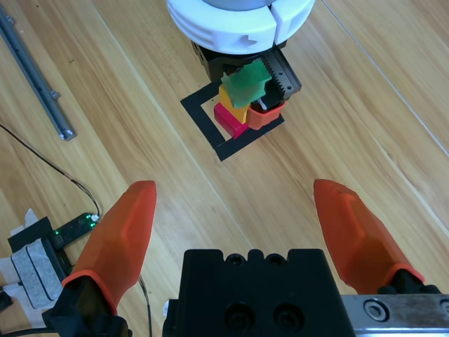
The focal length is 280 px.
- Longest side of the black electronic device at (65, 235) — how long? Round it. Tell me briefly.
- Somewhere around 6cm.
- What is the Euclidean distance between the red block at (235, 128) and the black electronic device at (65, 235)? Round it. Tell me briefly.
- approx 25cm
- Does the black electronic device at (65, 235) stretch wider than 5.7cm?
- no
